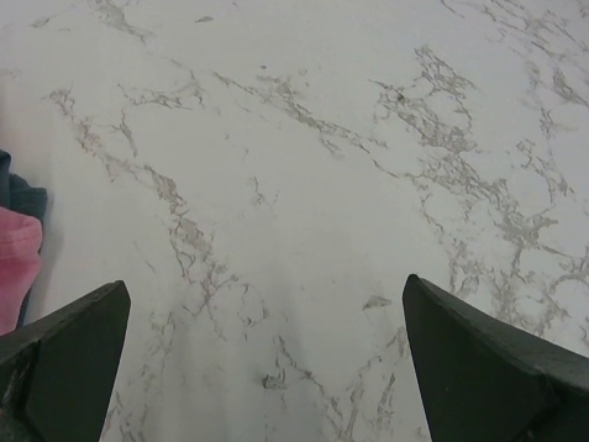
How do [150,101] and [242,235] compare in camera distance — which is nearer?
[242,235]

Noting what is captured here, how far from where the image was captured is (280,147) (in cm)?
28.0

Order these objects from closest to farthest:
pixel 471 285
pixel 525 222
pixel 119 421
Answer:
pixel 119 421 → pixel 471 285 → pixel 525 222

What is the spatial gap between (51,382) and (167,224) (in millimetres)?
158

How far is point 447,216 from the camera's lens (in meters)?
0.26

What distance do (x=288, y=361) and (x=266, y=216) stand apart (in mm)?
77

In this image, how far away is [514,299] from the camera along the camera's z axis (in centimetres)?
24.1

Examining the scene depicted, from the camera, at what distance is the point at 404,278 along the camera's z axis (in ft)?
0.80

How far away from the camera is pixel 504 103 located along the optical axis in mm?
313

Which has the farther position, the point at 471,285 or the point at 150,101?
the point at 150,101

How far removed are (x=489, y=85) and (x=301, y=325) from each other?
0.677 feet

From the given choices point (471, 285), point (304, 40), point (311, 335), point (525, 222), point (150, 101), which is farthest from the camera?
point (304, 40)

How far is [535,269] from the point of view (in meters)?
0.25

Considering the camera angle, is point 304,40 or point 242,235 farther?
point 304,40

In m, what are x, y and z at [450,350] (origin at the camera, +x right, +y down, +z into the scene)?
(0.036, 0.030, 0.113)

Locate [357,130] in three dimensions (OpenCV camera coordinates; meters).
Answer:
(0.037, -0.054, 0.292)

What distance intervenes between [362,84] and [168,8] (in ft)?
0.49

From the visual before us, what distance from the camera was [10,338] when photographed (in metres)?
0.10

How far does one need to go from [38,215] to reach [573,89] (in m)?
0.33

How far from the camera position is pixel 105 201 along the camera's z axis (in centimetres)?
25.2

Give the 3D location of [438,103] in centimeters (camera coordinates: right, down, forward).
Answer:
(9.0, -7.4, 30.9)

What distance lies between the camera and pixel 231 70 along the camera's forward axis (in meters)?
0.31

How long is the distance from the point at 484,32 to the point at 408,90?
0.09m
